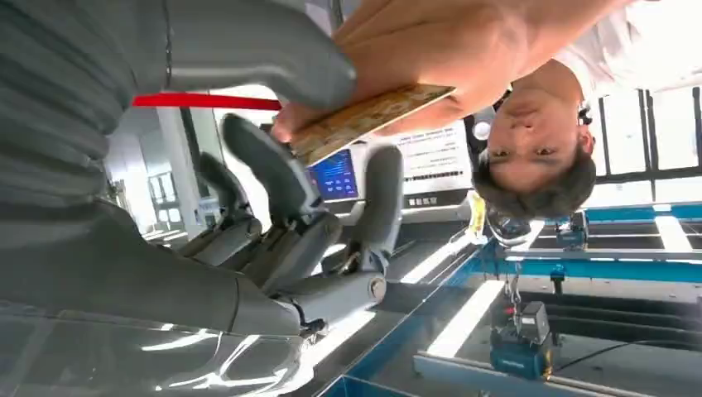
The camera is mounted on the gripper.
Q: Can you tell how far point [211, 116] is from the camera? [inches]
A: Estimated at 127.8 inches.
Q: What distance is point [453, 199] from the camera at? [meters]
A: About 7.442 meters.
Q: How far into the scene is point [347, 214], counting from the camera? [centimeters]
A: I'd say 892.5 centimeters.
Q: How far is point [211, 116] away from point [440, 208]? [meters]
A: Estimated: 5.489 meters.
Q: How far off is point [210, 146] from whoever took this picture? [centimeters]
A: I'd say 335.5 centimeters.
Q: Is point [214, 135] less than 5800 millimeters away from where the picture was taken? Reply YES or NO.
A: YES
